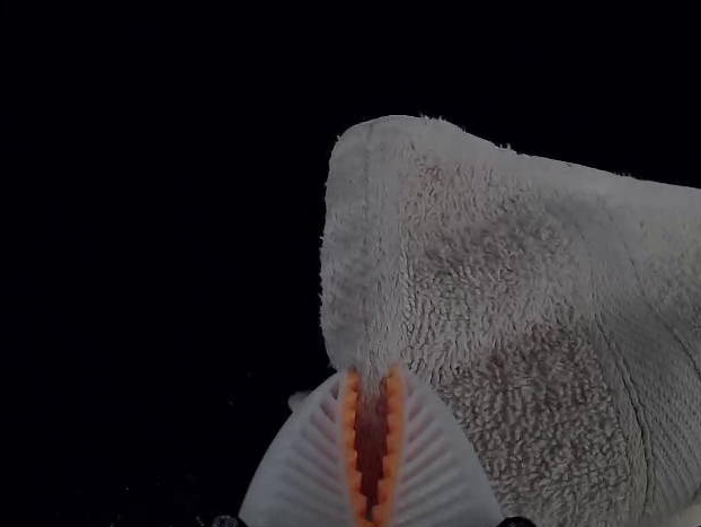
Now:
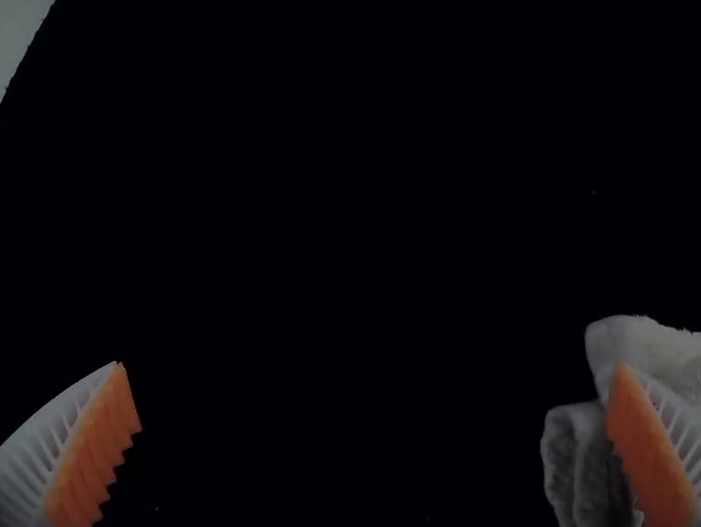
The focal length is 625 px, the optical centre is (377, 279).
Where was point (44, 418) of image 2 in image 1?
on the gripper
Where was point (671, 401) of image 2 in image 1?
on the gripper
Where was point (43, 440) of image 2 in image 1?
on the gripper
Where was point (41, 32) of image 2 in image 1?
out of view
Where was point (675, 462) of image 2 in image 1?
on the gripper
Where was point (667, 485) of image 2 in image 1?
on the gripper
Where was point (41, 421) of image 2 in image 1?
on the gripper
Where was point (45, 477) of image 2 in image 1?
on the gripper
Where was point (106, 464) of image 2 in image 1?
on the gripper
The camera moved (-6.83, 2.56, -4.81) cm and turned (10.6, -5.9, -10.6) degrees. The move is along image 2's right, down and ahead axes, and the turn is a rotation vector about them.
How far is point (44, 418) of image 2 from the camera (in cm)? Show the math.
In image 1: it moves with the camera, so can't triangulate
Estimated depth ≈ 9.7 cm
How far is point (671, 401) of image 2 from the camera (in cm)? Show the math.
In image 1: it moves with the camera, so can't triangulate
Estimated depth ≈ 10.4 cm
